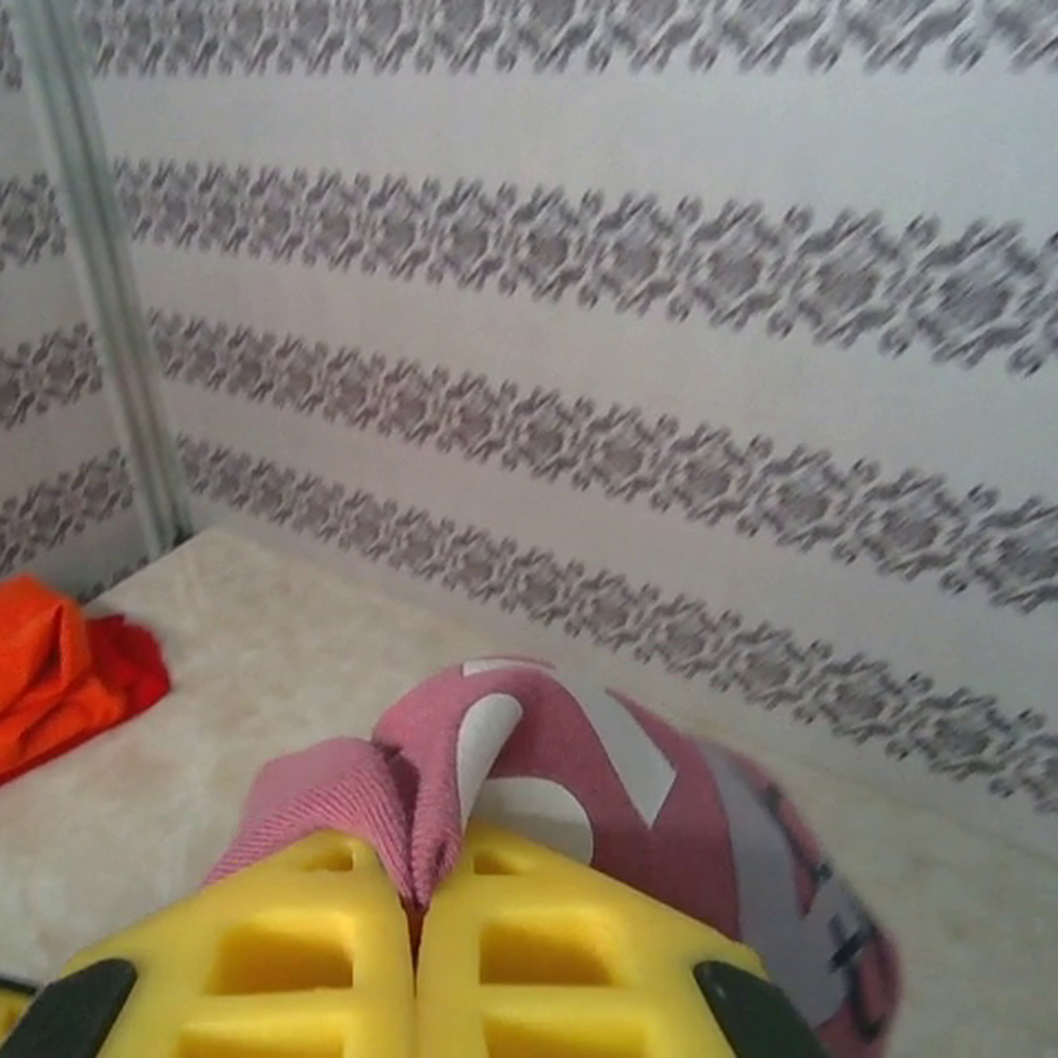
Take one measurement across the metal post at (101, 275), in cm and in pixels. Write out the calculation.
True size: about 5.0 cm
Endpoints: (77, 281), (131, 269)
Apparent size = sqrt((131 - 77)^2 + (281 - 269)^2) = 55 px
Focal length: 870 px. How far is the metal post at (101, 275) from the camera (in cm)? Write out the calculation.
Depth = focal length * true size / apparent size = 870 * 5.0 / 55 = 79.1 cm
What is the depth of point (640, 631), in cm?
64.9
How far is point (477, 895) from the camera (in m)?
0.073
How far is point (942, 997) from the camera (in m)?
0.468
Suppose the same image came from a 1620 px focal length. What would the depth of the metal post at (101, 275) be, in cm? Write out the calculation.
Depth = focal length * true size / apparent size = 1620 * 5.0 / 55 = 147.3 cm
